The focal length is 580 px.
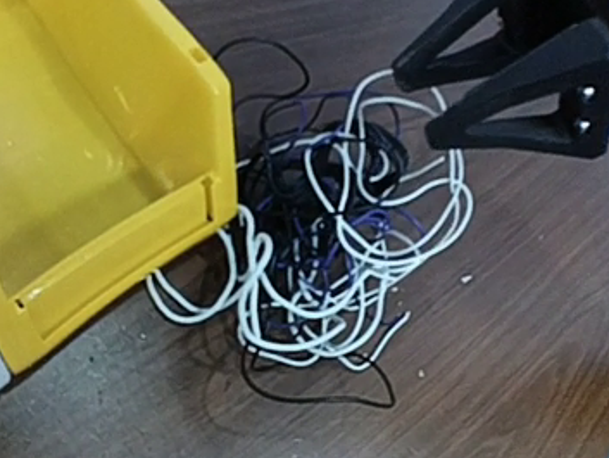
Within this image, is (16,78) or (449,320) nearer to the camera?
(16,78)

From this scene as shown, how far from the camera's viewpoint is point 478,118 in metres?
0.21

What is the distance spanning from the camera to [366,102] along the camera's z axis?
36.6cm

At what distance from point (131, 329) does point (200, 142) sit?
8.6 cm

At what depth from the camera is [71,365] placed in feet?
0.73

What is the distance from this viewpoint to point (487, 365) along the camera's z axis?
340 millimetres

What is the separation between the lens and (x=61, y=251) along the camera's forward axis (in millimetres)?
235

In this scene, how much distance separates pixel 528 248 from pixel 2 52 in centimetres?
36.4

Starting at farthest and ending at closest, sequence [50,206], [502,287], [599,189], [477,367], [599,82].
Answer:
[599,189] > [502,287] > [477,367] > [50,206] > [599,82]

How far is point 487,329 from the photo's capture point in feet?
1.15

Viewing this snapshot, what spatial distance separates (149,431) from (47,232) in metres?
0.10

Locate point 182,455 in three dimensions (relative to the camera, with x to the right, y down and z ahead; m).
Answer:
(-0.052, 0.097, 0.232)

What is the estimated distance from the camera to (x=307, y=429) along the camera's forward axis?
266mm

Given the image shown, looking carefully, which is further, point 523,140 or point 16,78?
point 16,78

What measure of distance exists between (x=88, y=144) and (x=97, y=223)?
40mm

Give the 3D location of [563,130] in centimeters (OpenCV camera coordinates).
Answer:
(10.5, -3.9, 21.8)

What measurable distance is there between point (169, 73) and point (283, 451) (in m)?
0.17

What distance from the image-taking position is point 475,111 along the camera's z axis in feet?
0.67

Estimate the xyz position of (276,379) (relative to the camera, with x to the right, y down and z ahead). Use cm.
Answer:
(-1.3, 7.1, 26.8)

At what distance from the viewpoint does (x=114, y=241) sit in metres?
0.21

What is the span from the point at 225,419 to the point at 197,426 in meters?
0.01

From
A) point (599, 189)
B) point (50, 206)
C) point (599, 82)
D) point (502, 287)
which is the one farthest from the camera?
point (599, 189)

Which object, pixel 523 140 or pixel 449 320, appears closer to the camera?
pixel 523 140
